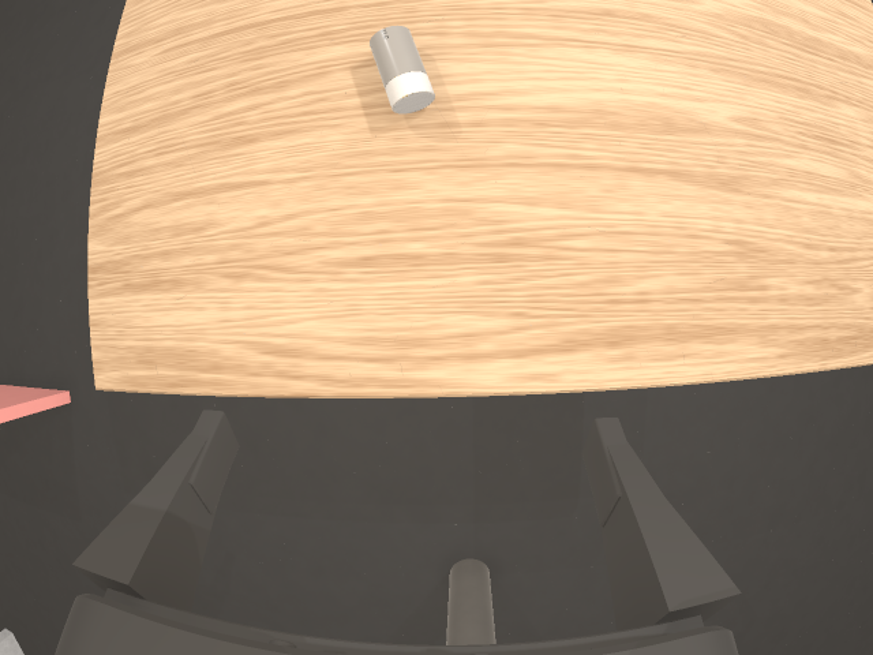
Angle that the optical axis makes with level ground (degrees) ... 85
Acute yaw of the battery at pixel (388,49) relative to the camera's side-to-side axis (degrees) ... 72
